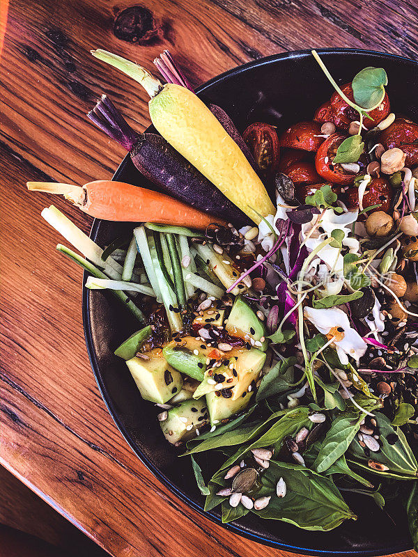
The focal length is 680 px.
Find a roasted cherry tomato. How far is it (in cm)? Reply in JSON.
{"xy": [348, 112], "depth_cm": 31.3}
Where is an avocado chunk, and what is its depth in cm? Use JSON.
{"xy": [233, 374], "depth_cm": 29.7}
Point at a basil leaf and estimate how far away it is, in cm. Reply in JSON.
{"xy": [302, 498], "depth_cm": 29.9}
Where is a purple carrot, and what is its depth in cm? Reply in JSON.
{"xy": [165, 164], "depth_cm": 31.4}
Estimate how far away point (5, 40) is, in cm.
35.4
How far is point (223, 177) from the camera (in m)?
0.32
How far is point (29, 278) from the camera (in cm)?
35.4
